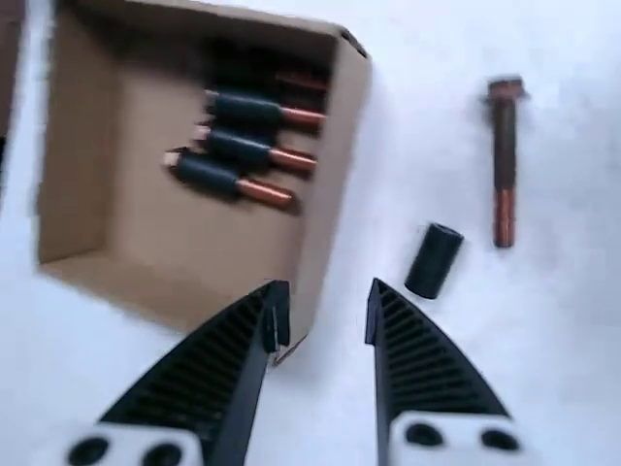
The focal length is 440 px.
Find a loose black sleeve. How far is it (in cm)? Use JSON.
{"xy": [433, 261], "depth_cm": 21.0}
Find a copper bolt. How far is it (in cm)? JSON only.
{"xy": [504, 161], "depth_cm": 19.9}
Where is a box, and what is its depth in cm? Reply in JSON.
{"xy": [73, 155], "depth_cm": 24.9}
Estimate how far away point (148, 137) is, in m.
0.267
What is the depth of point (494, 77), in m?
0.204
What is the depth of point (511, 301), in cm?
21.6
